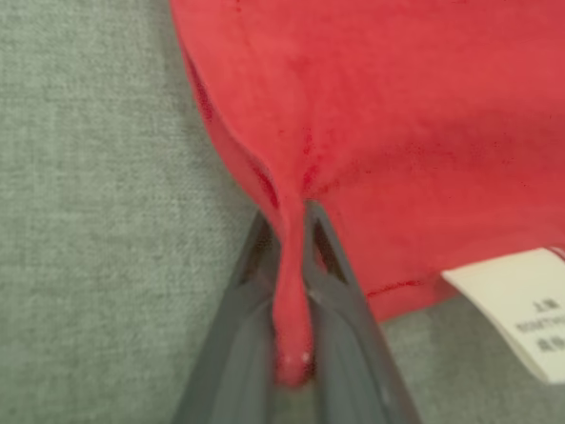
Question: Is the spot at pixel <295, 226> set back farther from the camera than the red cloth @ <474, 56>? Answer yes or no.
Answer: no

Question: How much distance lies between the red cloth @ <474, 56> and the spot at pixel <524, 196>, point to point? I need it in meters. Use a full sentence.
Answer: The direct distance between the red cloth @ <474, 56> and the spot at pixel <524, 196> works out to 0.041 meters.

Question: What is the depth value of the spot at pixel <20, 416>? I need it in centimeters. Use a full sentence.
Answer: The camera sees the spot at pixel <20, 416> at a depth of 7.5 centimeters.

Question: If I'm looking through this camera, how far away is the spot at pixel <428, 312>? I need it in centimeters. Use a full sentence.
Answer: The spot at pixel <428, 312> is at a depth of 10.6 centimeters.

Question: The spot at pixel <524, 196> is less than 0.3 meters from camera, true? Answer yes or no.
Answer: yes

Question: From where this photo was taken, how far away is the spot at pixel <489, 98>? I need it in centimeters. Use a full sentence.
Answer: The camera sees the spot at pixel <489, 98> at a depth of 12.0 centimeters.

